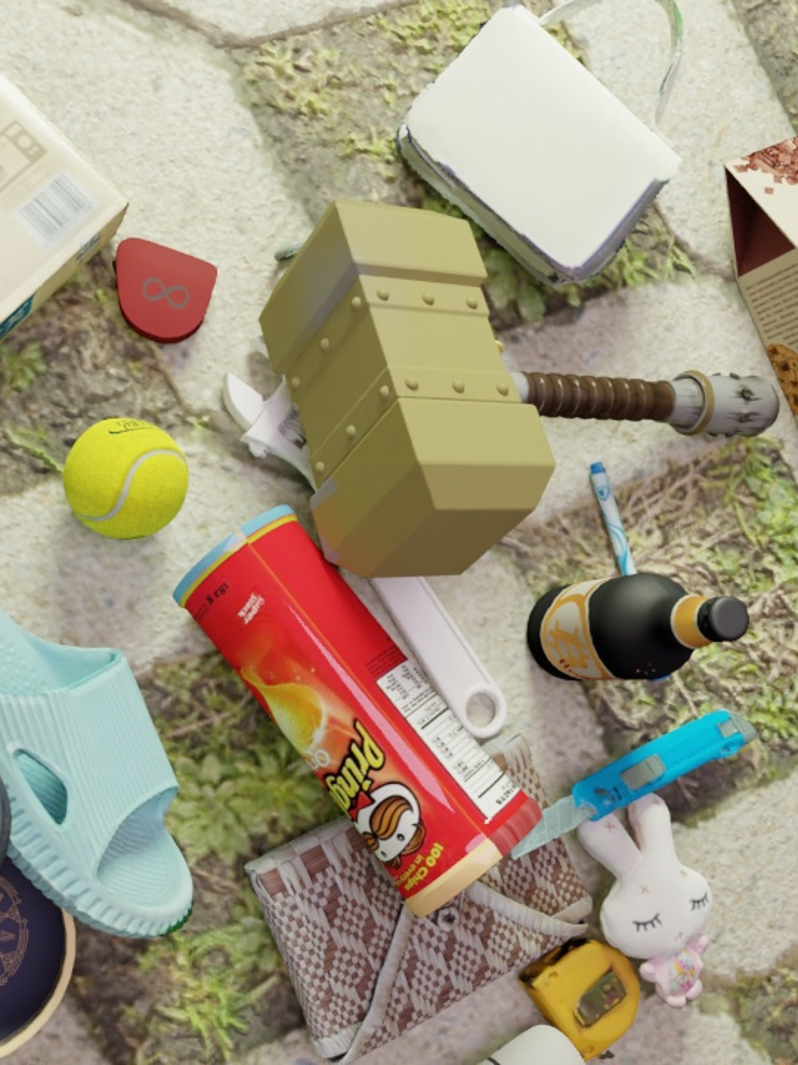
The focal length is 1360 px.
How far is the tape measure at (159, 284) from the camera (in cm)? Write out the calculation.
Edges: (113, 263), (211, 298)
Real size ≈ 5.9 cm
Size in the image = √((211 - 113)² + (298 - 263)²) = 104 px
Distance = focal length × real size / size in the image = 1360 × 5.9 / 104 = 77.2 cm
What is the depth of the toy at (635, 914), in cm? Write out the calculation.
Edges: (610, 814), (694, 1000)
Real size ≈ 12.1 cm
Size in the image = √((694 - 610)² + (1000 - 814)²) = 204 px
Distance = focal length × real size / size in the image = 1360 × 12.1 / 204 = 80.7 cm
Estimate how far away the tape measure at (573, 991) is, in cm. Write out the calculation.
Edges: (545, 954), (621, 1036)
Real size ≈ 6.6 cm
Size in the image = √((621 - 545)² + (1036 - 954)²) = 112 px
Distance = focal length × real size / size in the image = 1360 × 6.6 / 112 = 80.1 cm
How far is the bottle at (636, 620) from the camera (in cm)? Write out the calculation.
Edges: (527, 627), (748, 627)
Real size ≈ 12.3 cm
Size in the image = 748 - 527 = 221 px
Distance = focal length × real size / size in the image = 1360 × 12.3 / 221 = 75.7 cm
